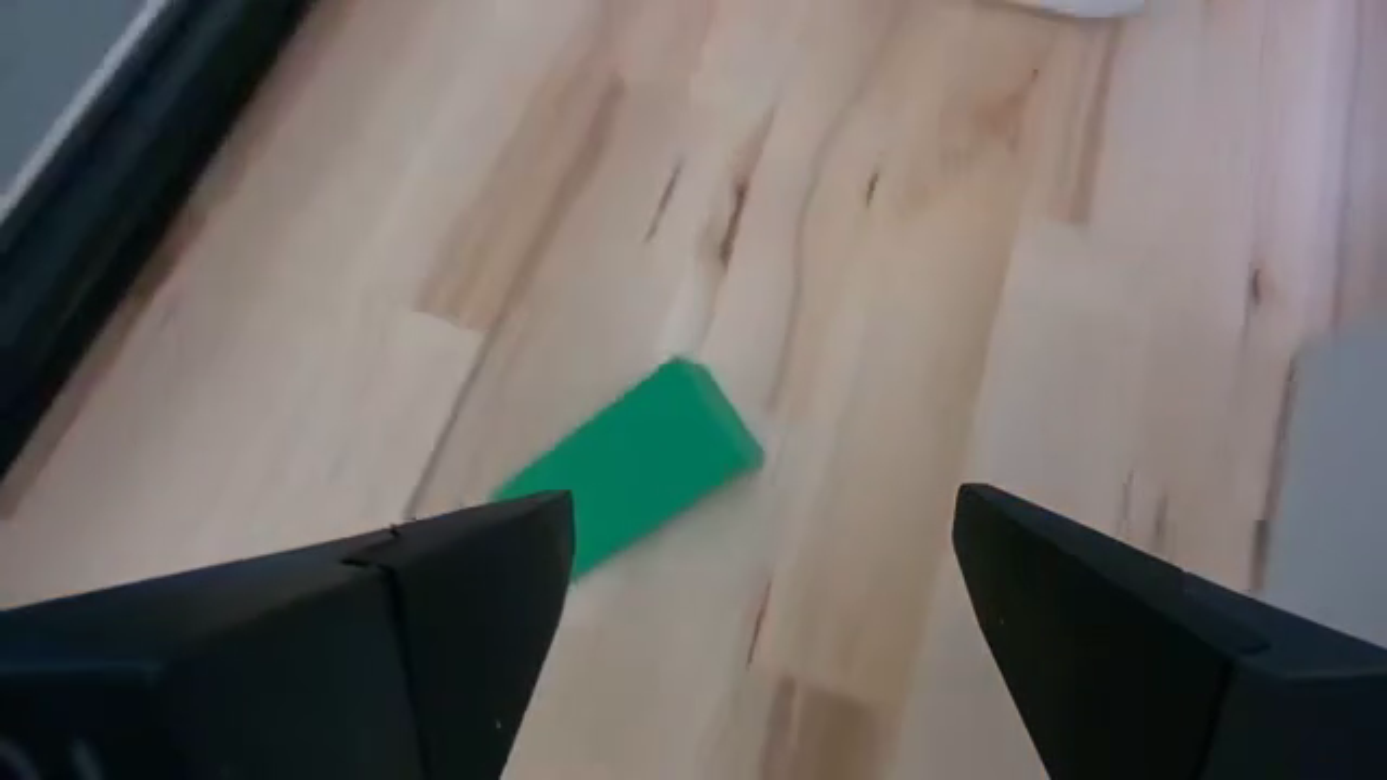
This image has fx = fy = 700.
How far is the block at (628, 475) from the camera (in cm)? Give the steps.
Physical size ≈ 3.1 cm
Endpoints: (591, 419), (662, 526)
Apparent size = √((662 - 591)² + (526 - 419)²) = 128 px
Depth = focal length × physical size / apparent size = 700 × 3.1 / 128 = 17.0 cm
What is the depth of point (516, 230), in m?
0.20
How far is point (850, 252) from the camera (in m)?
0.20
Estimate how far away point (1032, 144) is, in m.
0.22
